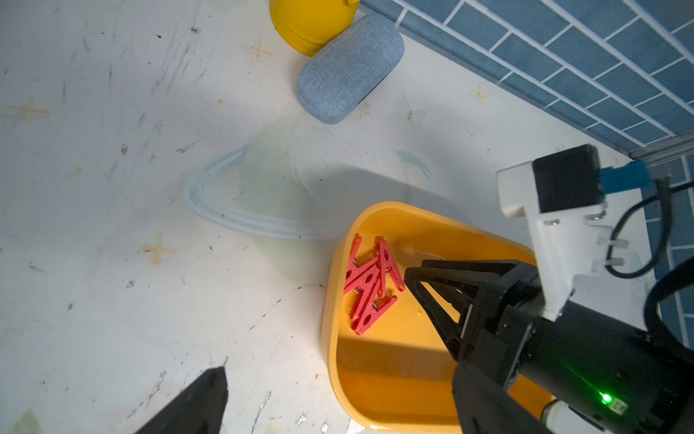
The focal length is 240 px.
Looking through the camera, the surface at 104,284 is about 7 in away.
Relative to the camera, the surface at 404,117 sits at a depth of 13 in.
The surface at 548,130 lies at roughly 17 in from the camera.
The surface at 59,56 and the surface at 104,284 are 7 in apart.
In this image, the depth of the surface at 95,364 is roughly 7 in.
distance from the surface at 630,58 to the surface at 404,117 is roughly 15 in
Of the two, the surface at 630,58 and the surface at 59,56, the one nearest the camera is the surface at 59,56.
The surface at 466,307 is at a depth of 7 in.
